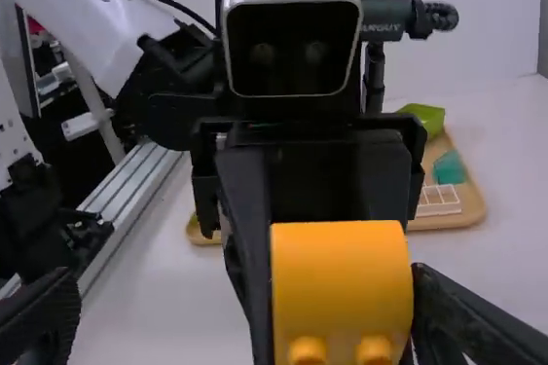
The move that takes the tool tip to the yellow block at column 341, row 273, in its own frame, is 2.1 cm to the right, 1.3 cm up and 0.9 cm back.
